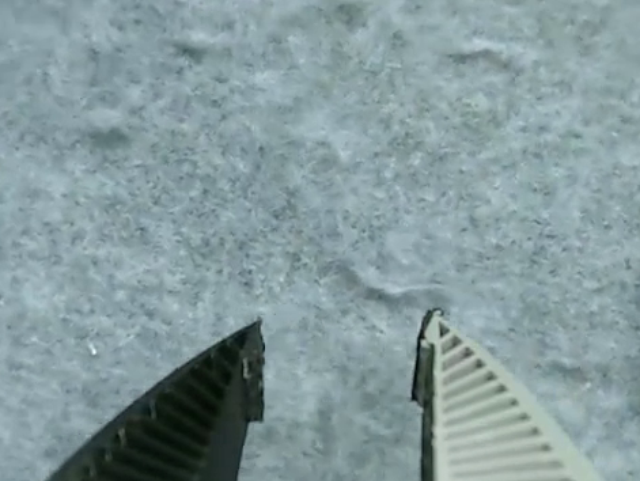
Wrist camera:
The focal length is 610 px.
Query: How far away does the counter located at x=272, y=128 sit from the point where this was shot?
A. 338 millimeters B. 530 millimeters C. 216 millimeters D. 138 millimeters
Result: D
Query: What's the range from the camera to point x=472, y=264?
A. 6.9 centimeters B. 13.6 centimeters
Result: B
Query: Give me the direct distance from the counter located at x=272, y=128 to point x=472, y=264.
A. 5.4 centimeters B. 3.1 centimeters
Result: A
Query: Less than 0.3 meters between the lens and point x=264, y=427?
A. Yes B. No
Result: A
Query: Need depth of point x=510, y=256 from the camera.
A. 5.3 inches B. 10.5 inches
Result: A
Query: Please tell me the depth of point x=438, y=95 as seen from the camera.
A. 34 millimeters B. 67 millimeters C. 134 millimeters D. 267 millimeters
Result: C
